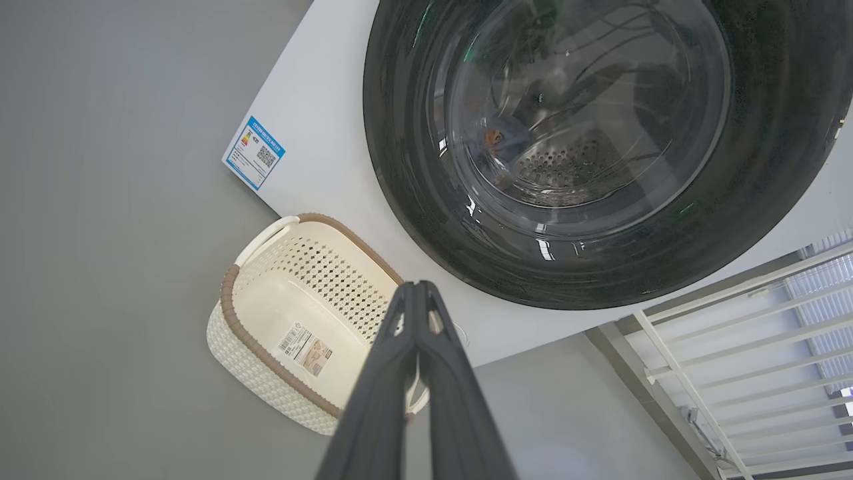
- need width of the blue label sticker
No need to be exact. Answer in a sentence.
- I'd say 7 cm.
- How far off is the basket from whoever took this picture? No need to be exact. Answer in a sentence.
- It's roughly 53 cm from the lens.
